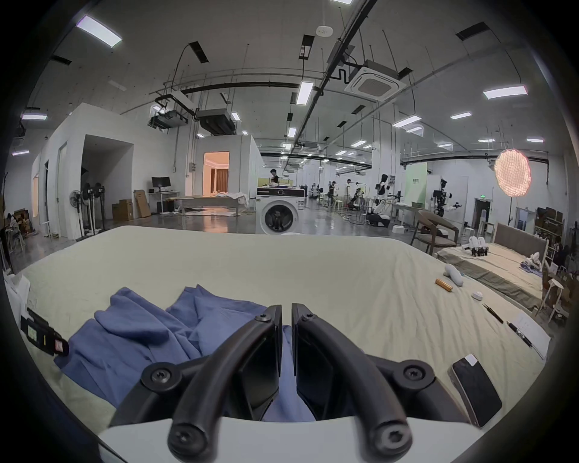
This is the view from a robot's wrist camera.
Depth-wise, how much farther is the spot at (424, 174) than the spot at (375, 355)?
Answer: By about 3.66 meters.
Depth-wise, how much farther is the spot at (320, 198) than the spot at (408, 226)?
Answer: By about 2.57 meters.
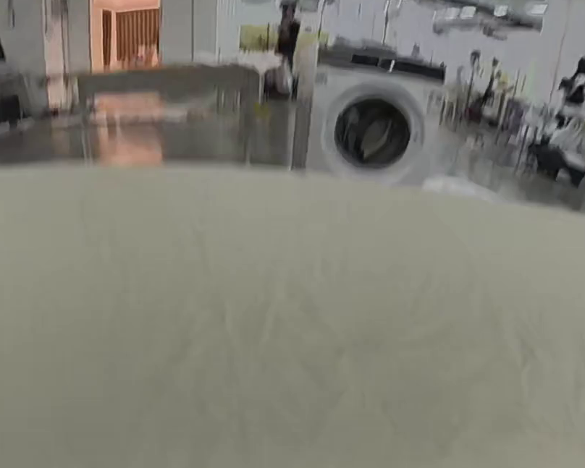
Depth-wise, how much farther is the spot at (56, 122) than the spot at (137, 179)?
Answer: By about 4.13 meters.
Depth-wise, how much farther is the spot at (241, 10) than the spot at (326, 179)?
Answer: By about 6.06 meters.
